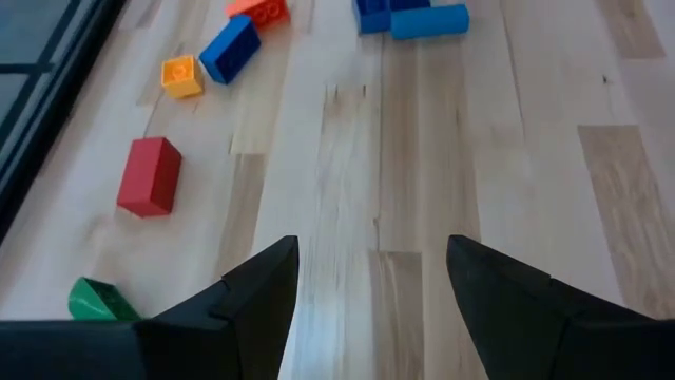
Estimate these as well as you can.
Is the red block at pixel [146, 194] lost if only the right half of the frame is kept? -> Yes
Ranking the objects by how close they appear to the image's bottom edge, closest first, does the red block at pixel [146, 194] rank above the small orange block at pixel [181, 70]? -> Yes
